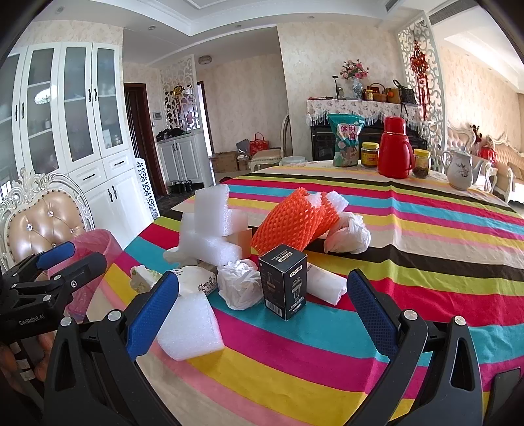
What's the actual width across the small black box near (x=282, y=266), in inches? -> 2.0
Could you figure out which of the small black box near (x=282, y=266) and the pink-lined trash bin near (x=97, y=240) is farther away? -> pink-lined trash bin
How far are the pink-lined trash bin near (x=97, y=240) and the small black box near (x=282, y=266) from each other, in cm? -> 57.4
